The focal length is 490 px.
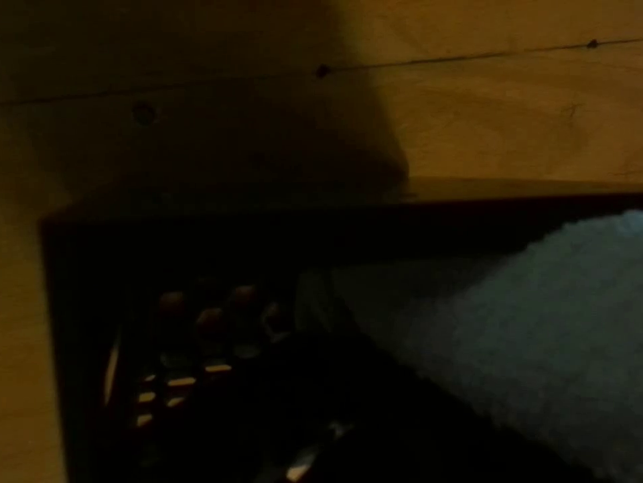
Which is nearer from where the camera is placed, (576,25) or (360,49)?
(360,49)

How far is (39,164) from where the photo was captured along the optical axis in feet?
0.592

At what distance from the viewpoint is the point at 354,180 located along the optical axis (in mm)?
223

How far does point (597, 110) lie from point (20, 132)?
266 mm

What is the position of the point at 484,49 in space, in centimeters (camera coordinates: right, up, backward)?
(7.5, 8.9, -23.3)

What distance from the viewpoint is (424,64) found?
224 mm

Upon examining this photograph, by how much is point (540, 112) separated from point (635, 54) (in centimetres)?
6.3

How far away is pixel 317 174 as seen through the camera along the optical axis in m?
0.217

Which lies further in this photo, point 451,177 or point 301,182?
point 451,177

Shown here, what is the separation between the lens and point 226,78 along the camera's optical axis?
7.79 inches

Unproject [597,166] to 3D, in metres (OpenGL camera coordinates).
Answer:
(0.143, 0.039, -0.264)

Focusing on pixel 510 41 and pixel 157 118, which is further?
pixel 510 41

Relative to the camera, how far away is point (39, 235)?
18.4 cm

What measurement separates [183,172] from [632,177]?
23.4 cm

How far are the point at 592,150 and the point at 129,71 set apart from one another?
0.743 ft

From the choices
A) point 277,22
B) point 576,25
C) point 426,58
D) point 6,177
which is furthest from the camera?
point 576,25

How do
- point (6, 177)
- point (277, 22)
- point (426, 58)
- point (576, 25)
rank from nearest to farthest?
point (6, 177), point (277, 22), point (426, 58), point (576, 25)

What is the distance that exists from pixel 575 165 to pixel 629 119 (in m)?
0.040

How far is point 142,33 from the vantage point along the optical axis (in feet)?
0.608

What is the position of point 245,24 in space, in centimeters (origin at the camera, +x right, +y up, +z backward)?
(-3.1, 8.7, -19.7)

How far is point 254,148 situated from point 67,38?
80mm

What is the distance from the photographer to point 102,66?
0.182 meters

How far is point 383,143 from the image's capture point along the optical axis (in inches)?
8.82
